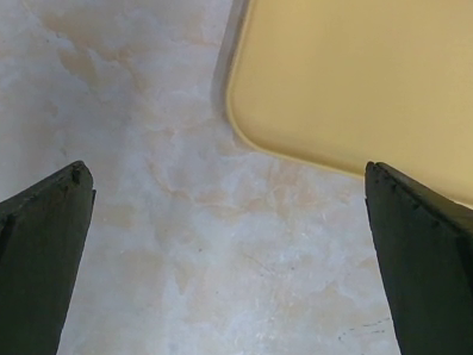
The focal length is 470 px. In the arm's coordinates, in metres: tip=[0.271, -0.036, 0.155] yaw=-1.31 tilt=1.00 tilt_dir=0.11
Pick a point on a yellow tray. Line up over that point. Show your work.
Yellow tray: at (419, 37)
Where the gripper would land: (178, 171)
Offset right in the image ≈ 0.170 m
Offset up in the image ≈ 0.093 m
Image right, in the arm's axes = (cos(yaw), sin(yaw)) = (cos(-1.31), sin(-1.31)) = (0.258, -0.966)
Image up, in the arm's axes = (-sin(yaw), cos(yaw)) = (0.966, 0.258)
Move = offset right · image right + offset up · image up = 0.170 · (0.258, -0.966) + 0.093 · (0.966, 0.258) = (0.134, -0.140) m
Goal = tip + move = (0.271, -0.036) + (0.134, -0.140) = (0.405, -0.176) m
Distance to move = √(0.134² + (-0.140)²) = 0.194 m
Lined up to begin with (within 0.02 m)? 0.194 ≥ 0.02, so no
